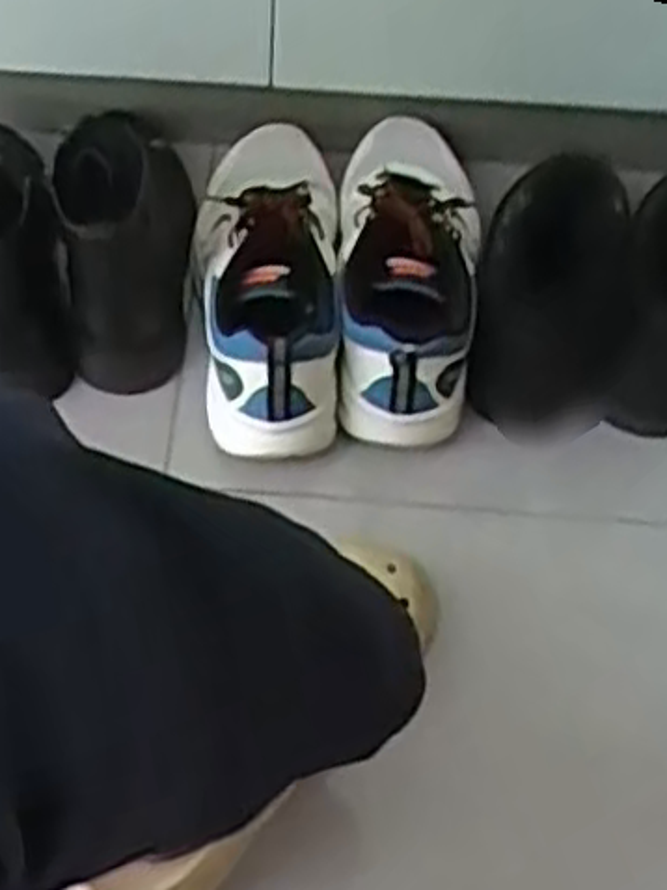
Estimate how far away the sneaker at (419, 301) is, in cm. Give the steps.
Opposite edges: (409, 115), (409, 447)
Physical size across the view ≈ 24.1 cm
Size in the image = 447 - 115 = 332 px
Focal length ≈ 1170 px
Distance from the camera = focal length · physical size / size in the image = 1170 · 24.1 / 332 = 84.9 cm
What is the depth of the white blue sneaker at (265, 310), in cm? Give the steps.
Opposite edges: (263, 124), (269, 459)
Physical size across the view ≈ 24.3 cm
Size in the image = √((269 - 263)² + (459 - 124)²) = 335 px
Distance from the camera = focal length · physical size / size in the image = 1170 · 24.3 / 335 = 84.9 cm
